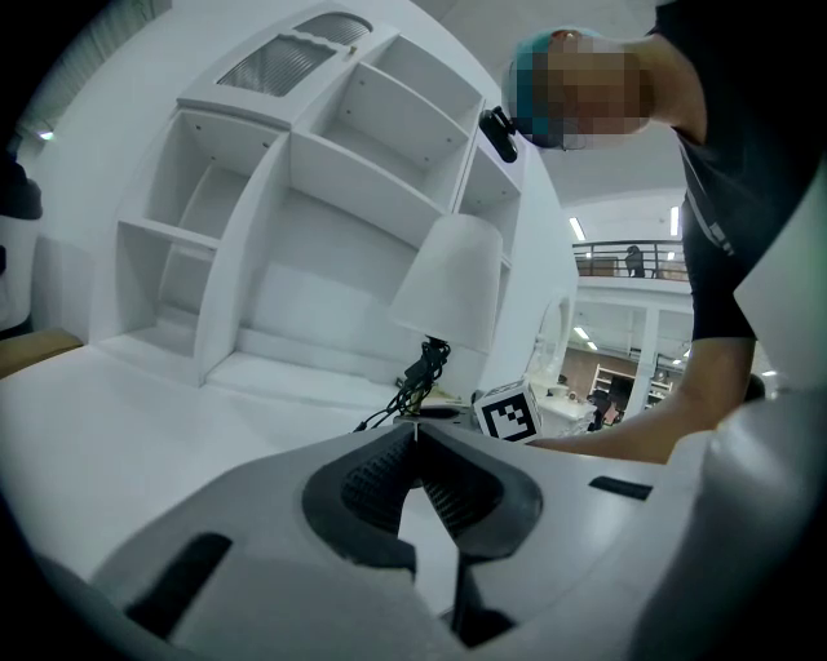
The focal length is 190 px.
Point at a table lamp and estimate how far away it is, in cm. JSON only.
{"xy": [446, 297], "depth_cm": 21.9}
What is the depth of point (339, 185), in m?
0.400
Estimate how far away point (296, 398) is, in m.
0.355
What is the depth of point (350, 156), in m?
0.298
